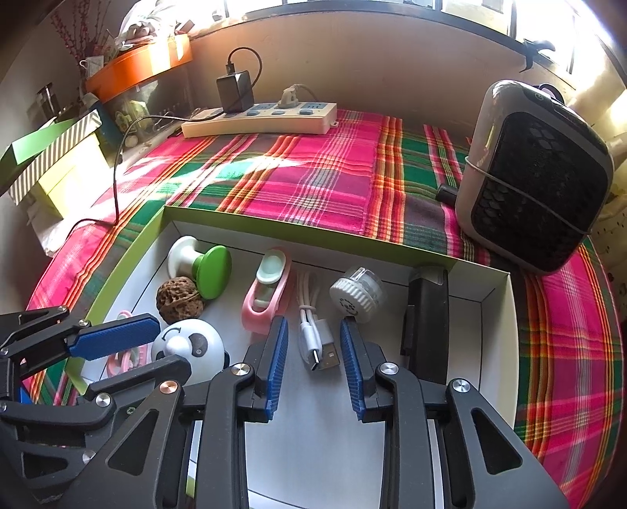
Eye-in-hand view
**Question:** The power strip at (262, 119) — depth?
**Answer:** 28.5 centimetres or so.

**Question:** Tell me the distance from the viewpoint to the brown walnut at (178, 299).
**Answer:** About 11.9 centimetres.

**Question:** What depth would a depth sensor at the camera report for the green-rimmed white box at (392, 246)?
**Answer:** That's 12.2 centimetres.

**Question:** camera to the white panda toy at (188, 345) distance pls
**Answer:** Its depth is about 10.7 centimetres.

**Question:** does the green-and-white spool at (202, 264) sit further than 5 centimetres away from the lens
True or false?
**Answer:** true

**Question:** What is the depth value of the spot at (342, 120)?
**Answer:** Around 31.6 centimetres.

